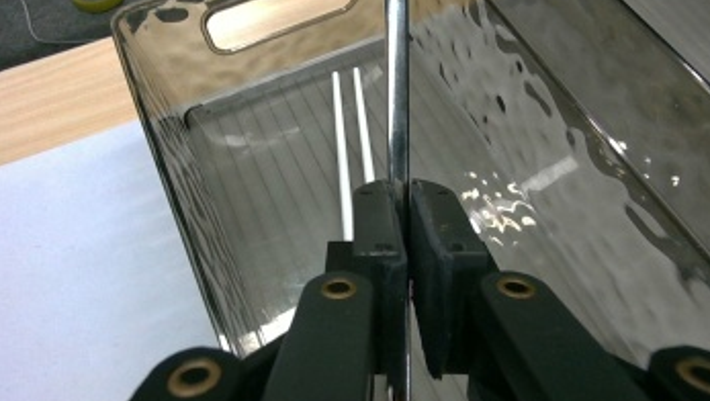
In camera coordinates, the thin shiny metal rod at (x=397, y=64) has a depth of 9 centimeters.
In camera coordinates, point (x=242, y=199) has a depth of 24 centimeters.
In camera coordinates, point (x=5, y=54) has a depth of 118 centimeters.
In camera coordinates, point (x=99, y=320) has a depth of 21 centimeters.
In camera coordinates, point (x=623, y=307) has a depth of 19 centimeters.
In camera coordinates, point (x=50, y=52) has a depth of 118 centimeters.
